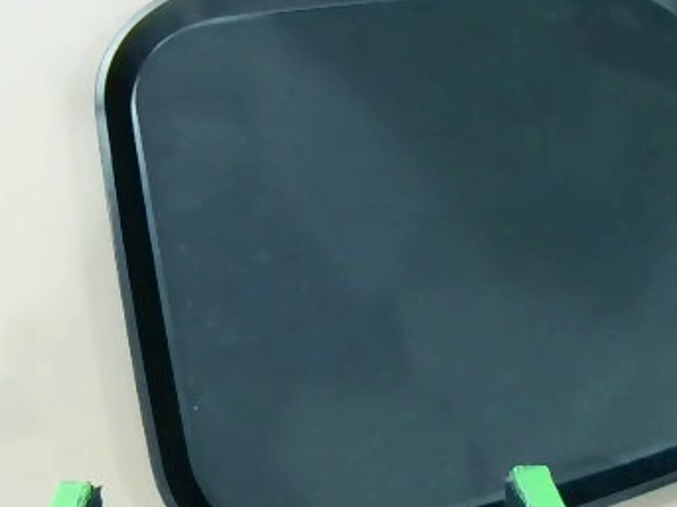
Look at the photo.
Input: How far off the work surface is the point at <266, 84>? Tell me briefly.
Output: It's 0.0cm up.
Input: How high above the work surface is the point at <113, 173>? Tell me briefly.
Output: Its height is 1.6cm.
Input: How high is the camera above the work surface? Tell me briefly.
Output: It's 28.9cm up.
